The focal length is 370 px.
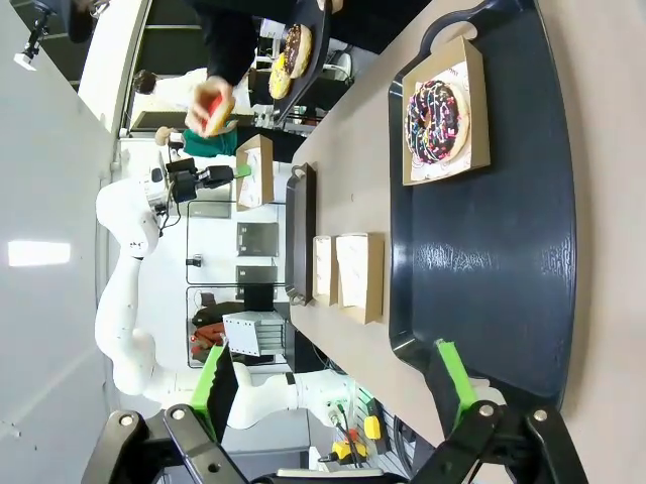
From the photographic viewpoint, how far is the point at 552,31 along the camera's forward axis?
0.233 meters

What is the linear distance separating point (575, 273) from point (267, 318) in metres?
2.102

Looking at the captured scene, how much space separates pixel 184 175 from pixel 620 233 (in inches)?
25.94

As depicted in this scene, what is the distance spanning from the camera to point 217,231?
13.689ft

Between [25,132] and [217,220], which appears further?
[217,220]

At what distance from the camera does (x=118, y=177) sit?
386.3cm

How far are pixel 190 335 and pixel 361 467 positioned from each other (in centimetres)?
356.5

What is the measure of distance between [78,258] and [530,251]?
3666mm

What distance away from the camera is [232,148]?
277.9 cm

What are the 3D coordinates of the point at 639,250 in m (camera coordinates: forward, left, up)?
(0.181, -0.214, 0.000)

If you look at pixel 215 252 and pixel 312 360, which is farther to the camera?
pixel 215 252

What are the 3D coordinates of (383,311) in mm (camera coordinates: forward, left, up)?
(576, -95, -98)

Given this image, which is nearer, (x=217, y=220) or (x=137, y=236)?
(x=137, y=236)

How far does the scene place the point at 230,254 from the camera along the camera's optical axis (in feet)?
13.811

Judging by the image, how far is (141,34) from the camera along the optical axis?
12.148 feet

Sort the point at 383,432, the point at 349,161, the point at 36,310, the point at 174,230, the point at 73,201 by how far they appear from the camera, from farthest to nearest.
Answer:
the point at 174,230 > the point at 73,201 > the point at 36,310 > the point at 383,432 > the point at 349,161

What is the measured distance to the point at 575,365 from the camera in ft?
0.755

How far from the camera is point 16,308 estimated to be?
178.9 cm

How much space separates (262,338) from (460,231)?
76.13 inches

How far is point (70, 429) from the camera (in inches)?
92.84

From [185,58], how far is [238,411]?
14.221 feet

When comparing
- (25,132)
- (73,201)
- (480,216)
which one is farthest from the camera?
(73,201)

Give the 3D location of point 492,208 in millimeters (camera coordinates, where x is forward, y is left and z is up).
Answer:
(330, -164, 41)
